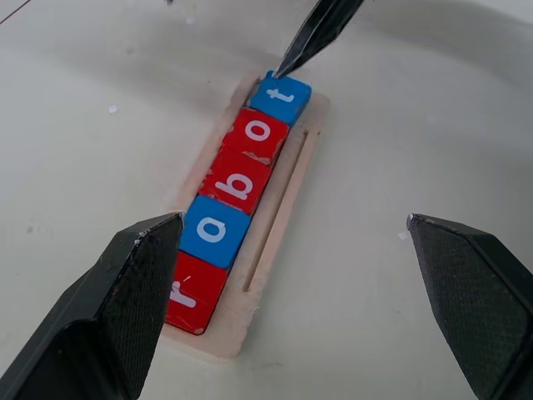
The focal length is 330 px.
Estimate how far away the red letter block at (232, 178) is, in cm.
18.9
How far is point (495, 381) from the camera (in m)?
0.064
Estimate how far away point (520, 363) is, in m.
0.060
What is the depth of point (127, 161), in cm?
18.4
